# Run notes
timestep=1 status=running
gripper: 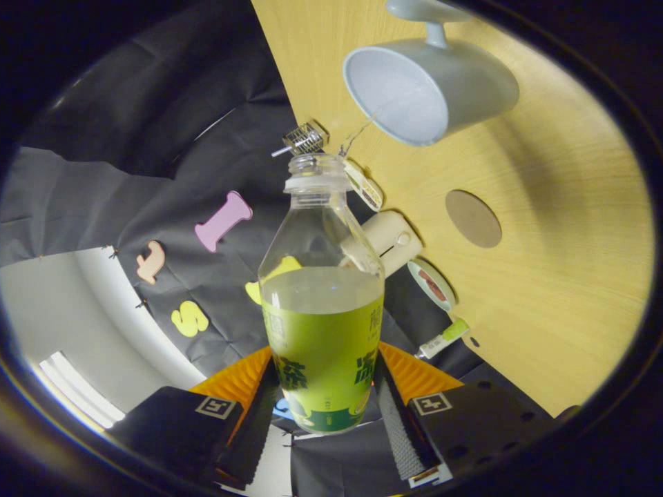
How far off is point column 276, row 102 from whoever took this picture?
Roughly 768mm.
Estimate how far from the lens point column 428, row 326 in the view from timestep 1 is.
820mm or so.
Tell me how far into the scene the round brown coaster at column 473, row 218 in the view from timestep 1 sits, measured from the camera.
Its depth is about 306mm.
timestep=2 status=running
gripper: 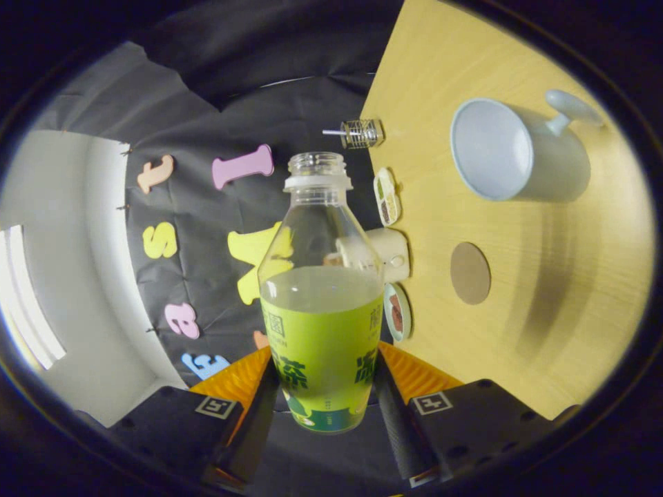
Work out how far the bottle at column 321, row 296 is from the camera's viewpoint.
About 85mm from the camera.
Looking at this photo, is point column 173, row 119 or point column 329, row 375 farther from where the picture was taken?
The farther one is point column 173, row 119.
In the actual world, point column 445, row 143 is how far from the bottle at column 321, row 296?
Roughly 348mm.
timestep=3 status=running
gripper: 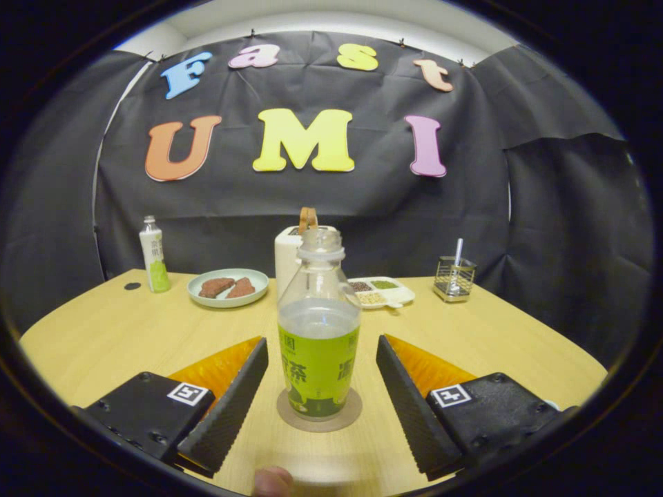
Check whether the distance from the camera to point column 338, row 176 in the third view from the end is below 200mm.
Yes.
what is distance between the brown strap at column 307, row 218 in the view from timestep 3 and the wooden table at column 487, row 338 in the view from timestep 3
Best guess: 442mm.
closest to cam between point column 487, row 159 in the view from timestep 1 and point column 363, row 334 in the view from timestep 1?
Point column 363, row 334 in the view from timestep 1, I think.
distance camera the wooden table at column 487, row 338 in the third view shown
I'd estimate 283mm.
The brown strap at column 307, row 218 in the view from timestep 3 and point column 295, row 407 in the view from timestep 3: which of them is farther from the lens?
It's the brown strap at column 307, row 218 in the view from timestep 3.
